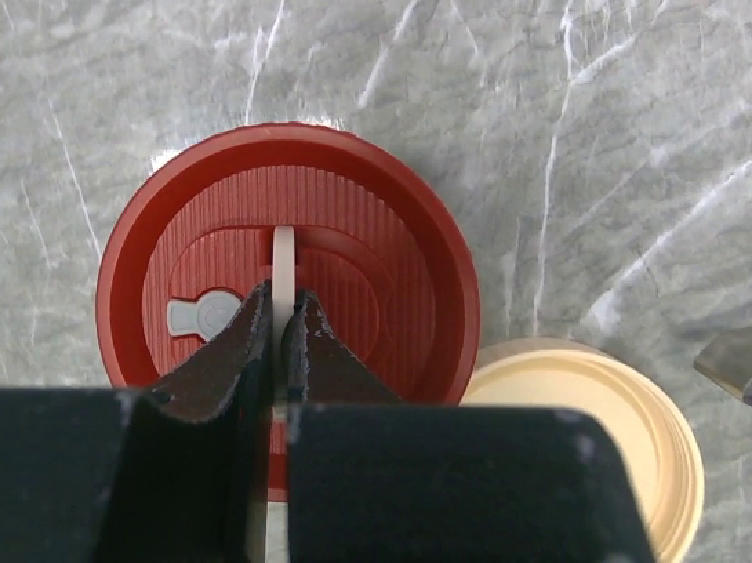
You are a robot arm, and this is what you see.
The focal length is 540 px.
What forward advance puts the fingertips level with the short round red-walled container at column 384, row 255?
19 millimeters
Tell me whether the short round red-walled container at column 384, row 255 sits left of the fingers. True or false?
false
